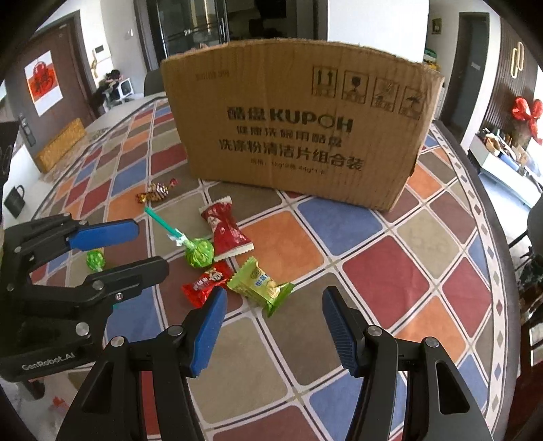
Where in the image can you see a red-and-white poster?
(43, 81)

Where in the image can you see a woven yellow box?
(59, 145)

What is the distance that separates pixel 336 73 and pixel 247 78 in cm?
6.5

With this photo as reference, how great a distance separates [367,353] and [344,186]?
154 millimetres

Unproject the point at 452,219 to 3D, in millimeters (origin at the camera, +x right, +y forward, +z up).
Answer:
(222, 191, 18)

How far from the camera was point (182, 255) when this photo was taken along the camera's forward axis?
7.18 inches

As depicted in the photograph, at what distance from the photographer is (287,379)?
4.74 inches

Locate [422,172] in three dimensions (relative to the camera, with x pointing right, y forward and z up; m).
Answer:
(0.217, 0.242, 0.090)

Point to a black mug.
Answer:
[14, 200]

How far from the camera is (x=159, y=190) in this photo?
0.713 feet

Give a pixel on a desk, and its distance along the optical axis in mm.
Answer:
[424, 288], 149 mm

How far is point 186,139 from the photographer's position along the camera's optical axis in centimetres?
19.0

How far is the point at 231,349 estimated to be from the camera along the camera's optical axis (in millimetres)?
135

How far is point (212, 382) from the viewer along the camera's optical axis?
119 mm

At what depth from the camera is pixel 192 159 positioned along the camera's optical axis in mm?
213

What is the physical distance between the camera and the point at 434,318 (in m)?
0.132

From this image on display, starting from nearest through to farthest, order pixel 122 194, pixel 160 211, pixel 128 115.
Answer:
pixel 160 211, pixel 122 194, pixel 128 115

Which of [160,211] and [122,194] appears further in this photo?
[122,194]

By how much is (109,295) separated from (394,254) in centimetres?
21.6

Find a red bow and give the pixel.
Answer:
(525, 112)

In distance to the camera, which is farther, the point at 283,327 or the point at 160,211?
the point at 160,211

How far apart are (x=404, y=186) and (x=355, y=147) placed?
60mm
